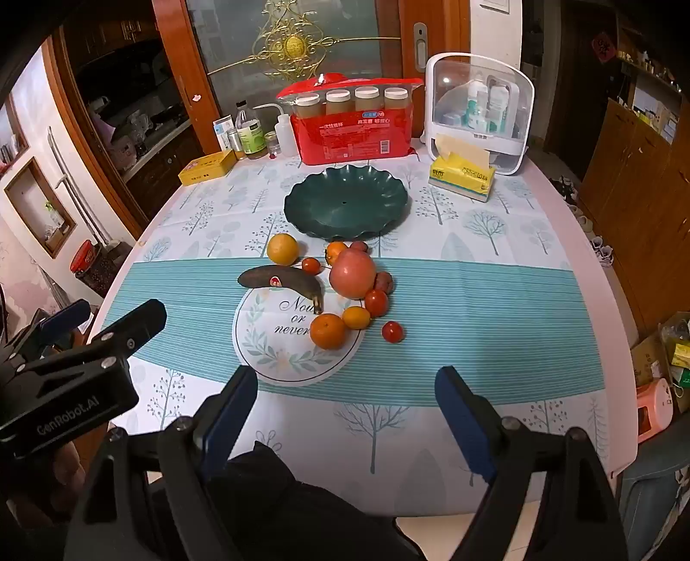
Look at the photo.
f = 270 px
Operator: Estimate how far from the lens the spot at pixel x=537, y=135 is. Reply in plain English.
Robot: Its depth is about 213.9 cm.
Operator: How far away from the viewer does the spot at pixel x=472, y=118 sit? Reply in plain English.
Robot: Approximately 45.7 cm.
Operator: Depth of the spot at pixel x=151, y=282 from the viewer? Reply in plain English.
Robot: 46.4 cm from the camera.
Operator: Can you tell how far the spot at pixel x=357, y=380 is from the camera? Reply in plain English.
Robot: Roughly 31.8 cm from the viewpoint.
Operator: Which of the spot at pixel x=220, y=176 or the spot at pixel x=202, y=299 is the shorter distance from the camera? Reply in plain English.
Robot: The spot at pixel x=202, y=299.
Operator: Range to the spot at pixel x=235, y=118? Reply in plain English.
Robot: Around 68.2 cm.
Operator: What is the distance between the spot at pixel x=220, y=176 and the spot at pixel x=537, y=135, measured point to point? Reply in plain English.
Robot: 350.6 cm or so.
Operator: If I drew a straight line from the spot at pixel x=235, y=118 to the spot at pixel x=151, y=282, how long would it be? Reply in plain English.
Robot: I get 61.5 cm.
